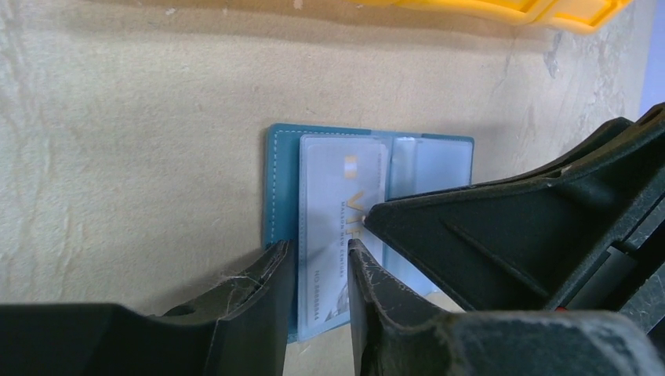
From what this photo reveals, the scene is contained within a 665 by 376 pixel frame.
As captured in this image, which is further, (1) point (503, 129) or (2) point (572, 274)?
(1) point (503, 129)

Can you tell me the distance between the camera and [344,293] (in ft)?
0.565

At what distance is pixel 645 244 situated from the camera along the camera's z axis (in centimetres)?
11.4

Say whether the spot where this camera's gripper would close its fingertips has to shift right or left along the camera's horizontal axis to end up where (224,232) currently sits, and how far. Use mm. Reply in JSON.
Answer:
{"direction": "left", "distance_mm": 38}

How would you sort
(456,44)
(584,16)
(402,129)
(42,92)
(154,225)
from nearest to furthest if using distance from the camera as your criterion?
(42,92), (154,225), (402,129), (456,44), (584,16)

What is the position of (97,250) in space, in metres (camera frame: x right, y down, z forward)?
(-0.080, 0.020, 0.111)

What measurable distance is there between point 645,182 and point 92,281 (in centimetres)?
18.5

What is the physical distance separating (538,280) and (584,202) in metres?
0.034

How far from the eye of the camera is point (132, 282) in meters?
0.119

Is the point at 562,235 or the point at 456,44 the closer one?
the point at 562,235

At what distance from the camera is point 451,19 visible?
0.209 m

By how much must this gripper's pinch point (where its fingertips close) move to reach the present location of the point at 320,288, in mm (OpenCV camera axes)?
(-1, 22, 15)

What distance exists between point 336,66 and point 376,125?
3.8cm

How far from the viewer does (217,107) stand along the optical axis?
12.9 cm

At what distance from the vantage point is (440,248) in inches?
5.74

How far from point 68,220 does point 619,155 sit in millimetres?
180

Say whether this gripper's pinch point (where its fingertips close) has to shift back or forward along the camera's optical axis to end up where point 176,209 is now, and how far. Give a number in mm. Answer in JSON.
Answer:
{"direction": "back", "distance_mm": 23}

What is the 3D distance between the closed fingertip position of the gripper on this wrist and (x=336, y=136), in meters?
0.052

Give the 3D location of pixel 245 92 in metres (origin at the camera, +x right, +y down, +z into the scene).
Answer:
(-0.037, -0.040, 0.135)

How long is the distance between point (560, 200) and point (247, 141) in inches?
4.90

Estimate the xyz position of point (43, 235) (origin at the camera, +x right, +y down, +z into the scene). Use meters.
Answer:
(-0.090, 0.014, 0.102)

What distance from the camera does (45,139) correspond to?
0.099 m

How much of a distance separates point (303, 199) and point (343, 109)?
2.00 inches

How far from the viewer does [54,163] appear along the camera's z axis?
0.101 metres

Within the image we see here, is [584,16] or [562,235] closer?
[562,235]

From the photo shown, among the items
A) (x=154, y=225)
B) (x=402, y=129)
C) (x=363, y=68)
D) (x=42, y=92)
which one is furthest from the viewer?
(x=402, y=129)

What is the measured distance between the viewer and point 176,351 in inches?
1.70
